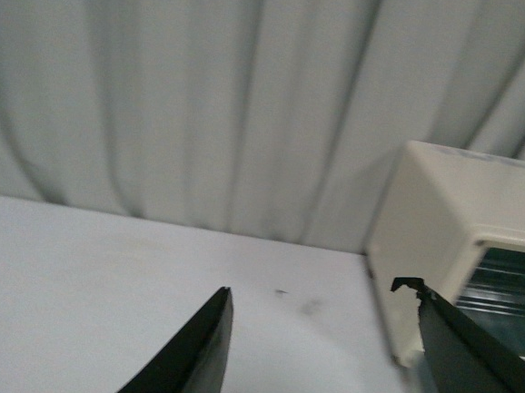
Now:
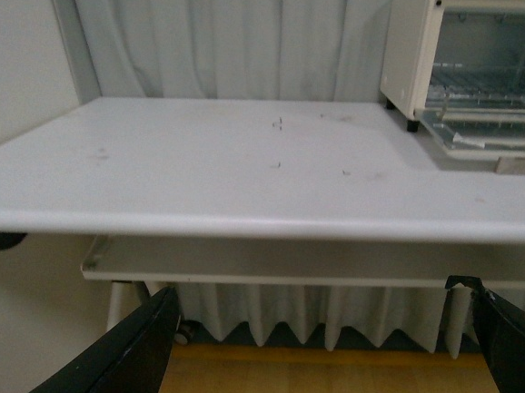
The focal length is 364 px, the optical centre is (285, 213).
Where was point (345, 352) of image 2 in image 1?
hidden
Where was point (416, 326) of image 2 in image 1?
hidden
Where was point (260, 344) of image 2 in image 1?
hidden
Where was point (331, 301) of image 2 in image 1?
hidden
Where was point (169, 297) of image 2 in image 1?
on the gripper
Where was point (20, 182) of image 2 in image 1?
out of view
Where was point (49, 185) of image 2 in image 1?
out of view
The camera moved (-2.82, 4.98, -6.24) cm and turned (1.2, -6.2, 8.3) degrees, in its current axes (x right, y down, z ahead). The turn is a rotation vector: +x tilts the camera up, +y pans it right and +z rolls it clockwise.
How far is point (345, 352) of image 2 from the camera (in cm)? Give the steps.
Same point in image 1: hidden, so can't triangulate
Depth by eye ≈ 94.0 cm
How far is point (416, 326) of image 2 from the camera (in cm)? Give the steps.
Same point in image 1: hidden, so can't triangulate
Depth by eye ≈ 91.6 cm
